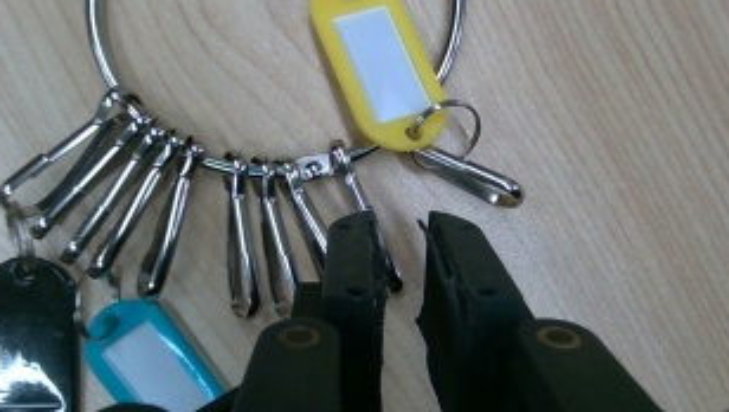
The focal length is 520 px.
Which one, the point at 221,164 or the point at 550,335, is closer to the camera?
the point at 550,335

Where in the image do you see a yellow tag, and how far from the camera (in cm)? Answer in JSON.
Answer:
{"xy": [377, 65], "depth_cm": 12.0}

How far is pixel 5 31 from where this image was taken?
120mm

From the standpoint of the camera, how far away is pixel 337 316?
7.4 cm

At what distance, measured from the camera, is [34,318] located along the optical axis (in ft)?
0.379

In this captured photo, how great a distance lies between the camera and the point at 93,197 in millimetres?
121

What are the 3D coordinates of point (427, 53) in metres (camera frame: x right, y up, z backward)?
(0.015, 0.037, -0.125)

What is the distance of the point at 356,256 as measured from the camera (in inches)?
3.31

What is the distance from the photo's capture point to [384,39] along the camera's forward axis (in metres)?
0.121

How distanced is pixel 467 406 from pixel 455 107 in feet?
0.240

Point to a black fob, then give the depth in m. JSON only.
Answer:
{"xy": [27, 353], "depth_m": 0.115}

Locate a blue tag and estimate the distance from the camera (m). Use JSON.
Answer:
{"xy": [145, 358], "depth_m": 0.117}

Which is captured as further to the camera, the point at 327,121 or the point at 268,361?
the point at 327,121

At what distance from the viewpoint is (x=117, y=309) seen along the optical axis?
0.386 ft

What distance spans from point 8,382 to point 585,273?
0.456 ft

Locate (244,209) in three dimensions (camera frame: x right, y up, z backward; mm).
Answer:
(-28, -1, -122)

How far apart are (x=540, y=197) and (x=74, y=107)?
114mm

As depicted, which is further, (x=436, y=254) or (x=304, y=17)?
(x=304, y=17)

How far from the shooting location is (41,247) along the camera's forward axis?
0.120 m

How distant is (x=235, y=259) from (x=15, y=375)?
5.6 centimetres
